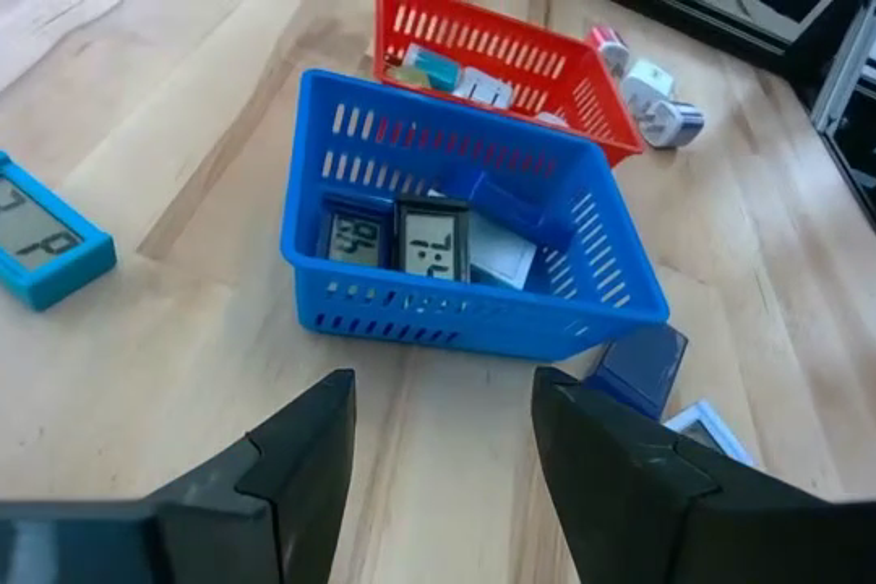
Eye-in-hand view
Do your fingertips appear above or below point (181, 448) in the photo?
Above
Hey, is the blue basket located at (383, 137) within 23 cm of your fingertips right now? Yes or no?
Yes
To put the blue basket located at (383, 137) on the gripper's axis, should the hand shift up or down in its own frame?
Up
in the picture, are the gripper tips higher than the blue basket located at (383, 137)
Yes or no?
No
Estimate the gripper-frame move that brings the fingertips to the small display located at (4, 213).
Left: 15.9 cm, then up: 1.8 cm, then forward: 9.7 cm
